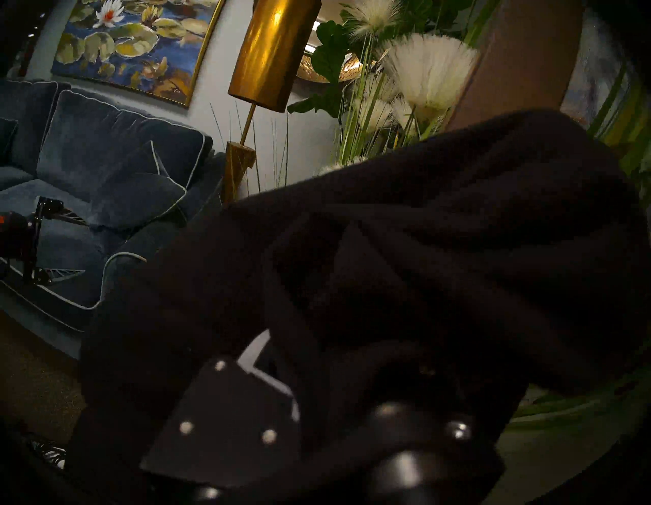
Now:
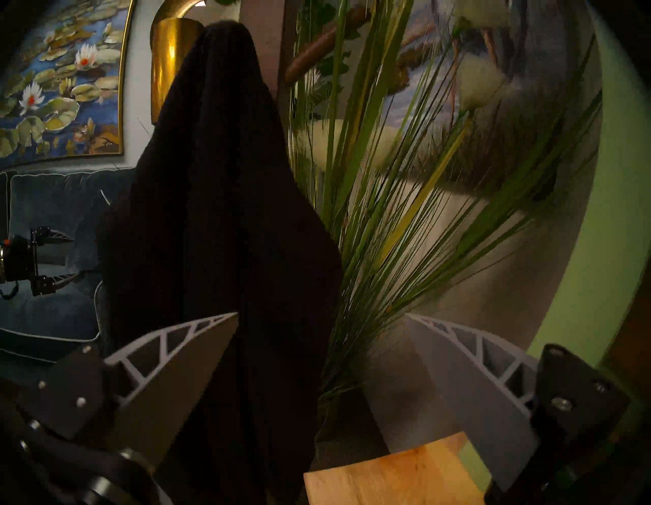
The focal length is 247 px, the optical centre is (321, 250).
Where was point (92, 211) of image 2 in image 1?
[134, 161]
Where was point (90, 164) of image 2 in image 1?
[151, 105]
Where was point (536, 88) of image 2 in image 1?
out of view
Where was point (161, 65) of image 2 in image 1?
[261, 27]
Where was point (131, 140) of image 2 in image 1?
[200, 97]
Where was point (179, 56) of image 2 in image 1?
[285, 24]
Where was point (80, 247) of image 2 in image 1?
[108, 198]
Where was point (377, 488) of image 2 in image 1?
out of view
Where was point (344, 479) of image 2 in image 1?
out of view
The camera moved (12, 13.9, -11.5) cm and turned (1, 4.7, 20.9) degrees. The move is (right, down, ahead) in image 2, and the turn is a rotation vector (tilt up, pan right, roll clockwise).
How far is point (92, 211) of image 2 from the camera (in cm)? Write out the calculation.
In image 1: (134, 161)
Lens distortion: too large to triangulate
Depth by eye ≈ 98.7 cm
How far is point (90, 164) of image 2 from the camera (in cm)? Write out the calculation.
In image 1: (151, 105)
Lens distortion: too large to triangulate
Depth by eye ≈ 126.9 cm
